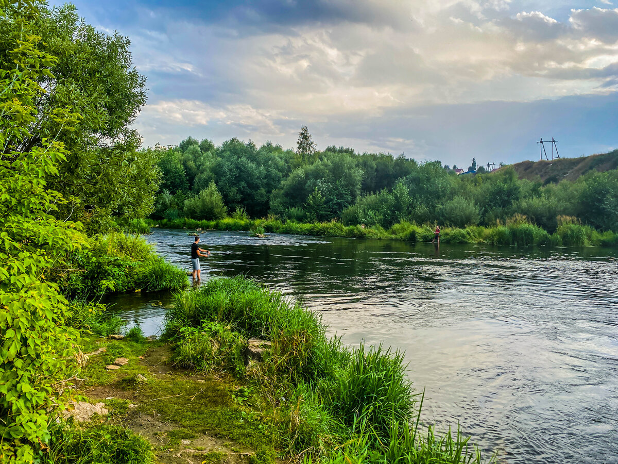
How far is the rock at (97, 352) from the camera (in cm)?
686.3
